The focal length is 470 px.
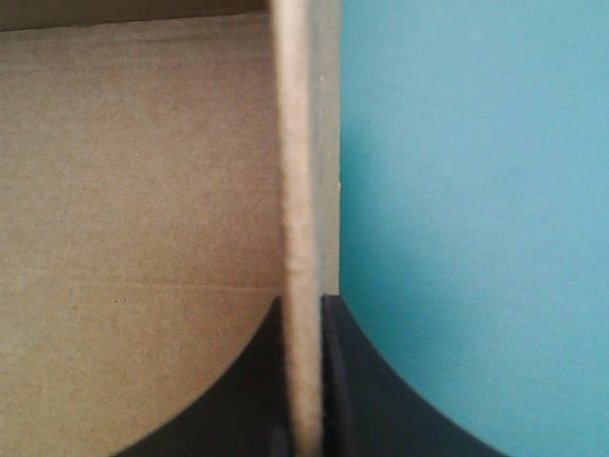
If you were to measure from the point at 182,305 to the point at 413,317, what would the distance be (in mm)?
116

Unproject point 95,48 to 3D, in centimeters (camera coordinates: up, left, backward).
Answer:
(5.6, 7.3, -16.7)

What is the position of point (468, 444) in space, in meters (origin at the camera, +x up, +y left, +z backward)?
(-0.031, -0.022, -0.062)

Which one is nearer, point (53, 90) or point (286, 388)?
point (286, 388)

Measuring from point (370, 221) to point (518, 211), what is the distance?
2.76 inches

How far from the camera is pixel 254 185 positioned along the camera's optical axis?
169 mm

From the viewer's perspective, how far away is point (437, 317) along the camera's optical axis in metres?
0.230

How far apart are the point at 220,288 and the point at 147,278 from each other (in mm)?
28

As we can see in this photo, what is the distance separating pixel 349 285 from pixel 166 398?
0.102 metres

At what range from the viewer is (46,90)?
0.170 m

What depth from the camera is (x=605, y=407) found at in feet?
0.696

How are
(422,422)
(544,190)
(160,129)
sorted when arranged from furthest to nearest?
(544,190) > (160,129) > (422,422)

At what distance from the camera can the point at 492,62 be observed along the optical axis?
23.7cm

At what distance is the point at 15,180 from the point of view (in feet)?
0.574

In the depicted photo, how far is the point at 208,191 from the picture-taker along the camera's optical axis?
17.1 cm

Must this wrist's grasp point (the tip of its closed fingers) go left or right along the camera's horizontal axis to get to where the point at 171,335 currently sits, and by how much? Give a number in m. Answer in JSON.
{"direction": "left", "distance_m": 0.051}

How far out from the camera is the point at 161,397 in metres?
0.179

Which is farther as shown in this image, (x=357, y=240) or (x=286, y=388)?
(x=357, y=240)

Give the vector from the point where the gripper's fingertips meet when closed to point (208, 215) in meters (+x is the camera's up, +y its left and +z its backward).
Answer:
(0.029, 0.036, -0.050)

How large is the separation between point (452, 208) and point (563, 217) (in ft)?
0.163

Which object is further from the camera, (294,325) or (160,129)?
(160,129)

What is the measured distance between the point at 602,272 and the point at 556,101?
8.3 cm

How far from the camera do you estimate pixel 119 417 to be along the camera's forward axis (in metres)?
0.182

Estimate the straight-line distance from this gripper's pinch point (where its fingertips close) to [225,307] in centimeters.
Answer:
6.0

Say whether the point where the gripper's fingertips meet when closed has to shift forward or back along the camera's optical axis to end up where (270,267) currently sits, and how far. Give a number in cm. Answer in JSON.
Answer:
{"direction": "forward", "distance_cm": 4.9}

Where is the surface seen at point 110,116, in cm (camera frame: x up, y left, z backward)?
(3.2, 6.9, -16.9)

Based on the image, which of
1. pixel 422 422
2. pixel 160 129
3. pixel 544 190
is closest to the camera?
pixel 422 422
